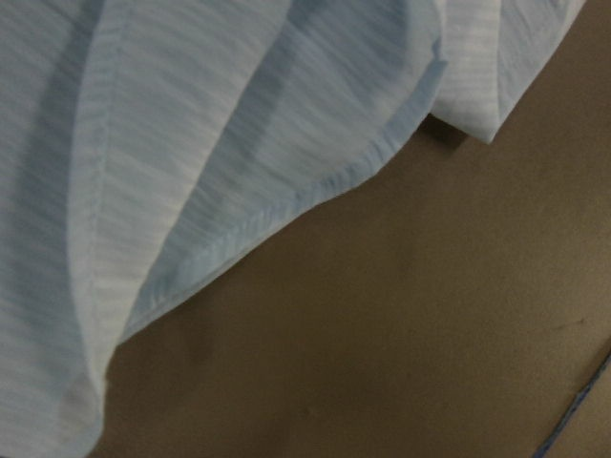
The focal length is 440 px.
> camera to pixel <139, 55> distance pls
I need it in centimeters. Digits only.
12.9
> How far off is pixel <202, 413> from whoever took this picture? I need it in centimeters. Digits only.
17.1
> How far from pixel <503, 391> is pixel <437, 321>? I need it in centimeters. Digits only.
7.2
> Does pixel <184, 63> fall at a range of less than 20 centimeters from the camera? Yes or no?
yes
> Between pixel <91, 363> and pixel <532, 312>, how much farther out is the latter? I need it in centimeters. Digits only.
9.2
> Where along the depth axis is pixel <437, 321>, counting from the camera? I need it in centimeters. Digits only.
20.8
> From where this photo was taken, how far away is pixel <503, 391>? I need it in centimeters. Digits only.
24.0
